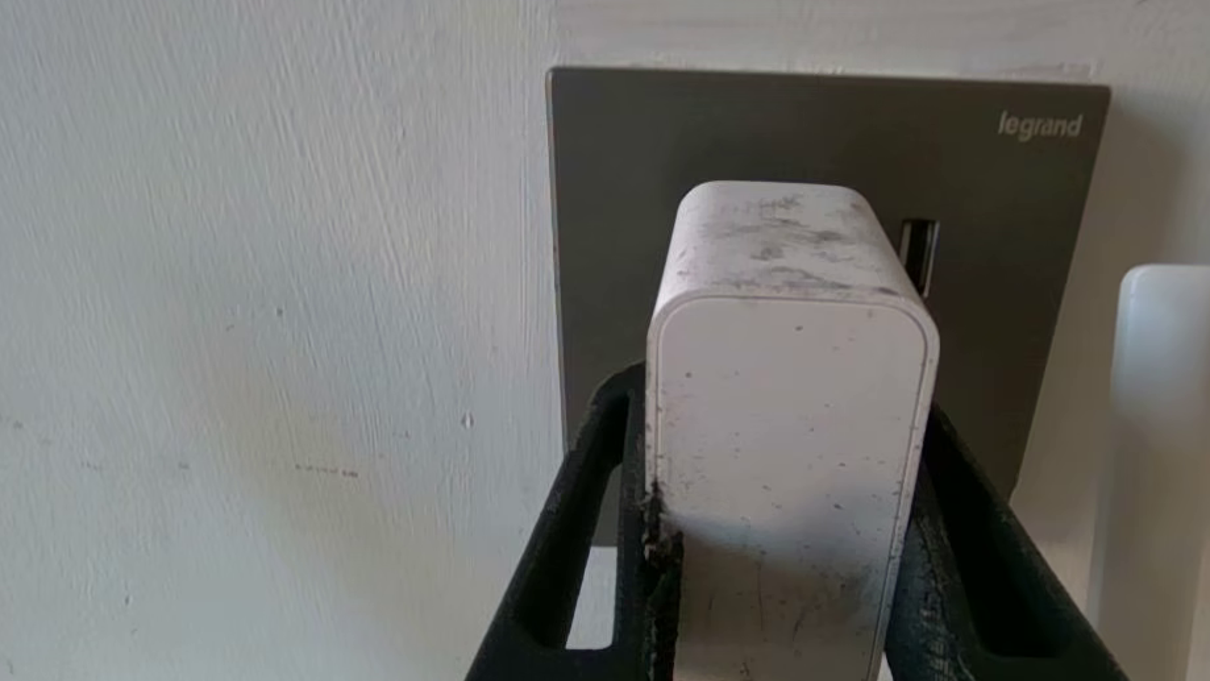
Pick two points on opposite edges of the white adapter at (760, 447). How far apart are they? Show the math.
True span ≈ 2.9 cm
Edges: (647, 440), (917, 457)
Span in pixels = √((917 − 647)² + (457 − 440)²) = 271 px
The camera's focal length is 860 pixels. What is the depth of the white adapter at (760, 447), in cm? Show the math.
Distance = focal length × true span / span in pixels = 860 × 2.9 / 271 = 9.2 cm
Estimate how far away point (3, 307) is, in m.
0.159
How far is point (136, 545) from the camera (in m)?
0.183
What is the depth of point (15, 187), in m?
0.149
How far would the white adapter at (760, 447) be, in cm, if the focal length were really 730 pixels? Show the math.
Distance = focal length × true span / span in pixels = 730 × 2.9 / 271 = 7.8 cm
